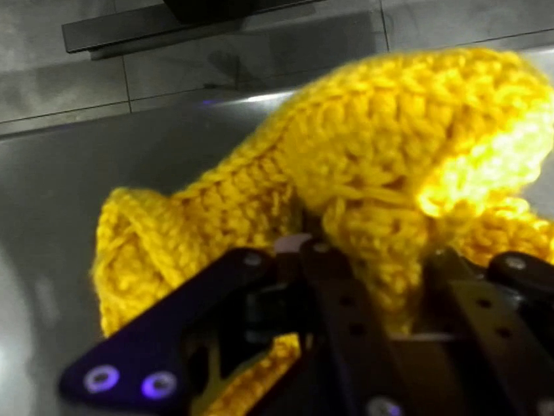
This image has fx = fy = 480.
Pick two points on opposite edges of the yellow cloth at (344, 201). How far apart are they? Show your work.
Physical size ≈ 13.5 cm
Edges: (96, 253), (542, 161)
Size in the image = √((542 − 96)² + (253 − 161)²) = 455 px
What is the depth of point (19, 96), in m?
1.105
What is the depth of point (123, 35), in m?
1.039
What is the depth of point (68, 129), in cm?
19.0
